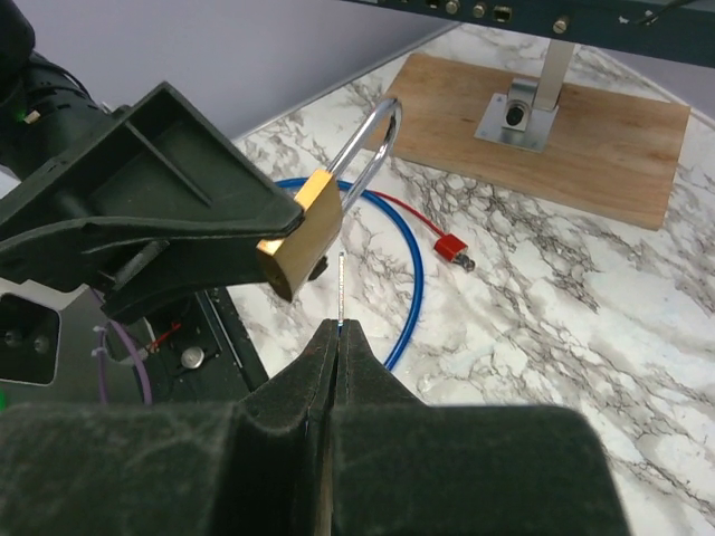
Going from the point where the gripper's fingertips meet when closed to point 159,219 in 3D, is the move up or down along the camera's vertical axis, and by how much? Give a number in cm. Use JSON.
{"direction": "up", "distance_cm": 4.0}

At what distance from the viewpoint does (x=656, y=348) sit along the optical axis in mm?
491

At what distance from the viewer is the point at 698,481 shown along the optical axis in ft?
1.402

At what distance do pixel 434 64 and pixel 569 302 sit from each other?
0.467 metres

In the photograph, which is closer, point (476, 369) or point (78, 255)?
point (78, 255)

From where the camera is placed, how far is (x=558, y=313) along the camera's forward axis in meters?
0.527

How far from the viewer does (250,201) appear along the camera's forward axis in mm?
175

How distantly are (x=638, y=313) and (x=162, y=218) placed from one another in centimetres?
53.3

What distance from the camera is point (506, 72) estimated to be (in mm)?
714

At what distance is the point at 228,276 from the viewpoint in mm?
231

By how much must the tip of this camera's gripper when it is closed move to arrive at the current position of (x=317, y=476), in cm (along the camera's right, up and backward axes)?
(0.0, -0.7, 9.2)

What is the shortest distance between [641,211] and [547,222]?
115mm

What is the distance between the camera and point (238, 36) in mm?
668

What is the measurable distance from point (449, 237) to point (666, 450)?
32.8 centimetres

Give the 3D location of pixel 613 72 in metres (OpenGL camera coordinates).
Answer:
(0.408, 0.320, -0.698)

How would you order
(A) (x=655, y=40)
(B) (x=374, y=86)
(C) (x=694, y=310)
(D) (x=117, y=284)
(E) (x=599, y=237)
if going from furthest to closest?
1. (B) (x=374, y=86)
2. (E) (x=599, y=237)
3. (C) (x=694, y=310)
4. (A) (x=655, y=40)
5. (D) (x=117, y=284)

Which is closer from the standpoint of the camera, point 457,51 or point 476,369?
point 476,369

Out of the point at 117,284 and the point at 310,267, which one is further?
the point at 117,284

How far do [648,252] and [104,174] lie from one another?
594 millimetres

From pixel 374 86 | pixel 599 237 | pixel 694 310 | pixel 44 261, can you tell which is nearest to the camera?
pixel 44 261

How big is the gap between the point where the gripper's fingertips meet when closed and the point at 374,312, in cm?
41.6

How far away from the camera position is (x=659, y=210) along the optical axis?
0.557 metres

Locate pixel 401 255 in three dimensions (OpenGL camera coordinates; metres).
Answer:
(0.056, 0.021, -0.596)

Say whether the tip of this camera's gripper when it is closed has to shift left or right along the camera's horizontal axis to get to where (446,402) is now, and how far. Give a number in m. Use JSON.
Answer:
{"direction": "right", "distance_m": 0.104}

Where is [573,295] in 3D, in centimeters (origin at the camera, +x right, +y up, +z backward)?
(26.1, -3.1, -53.4)

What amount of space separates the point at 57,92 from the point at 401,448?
267 mm

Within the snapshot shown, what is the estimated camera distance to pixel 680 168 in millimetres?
596
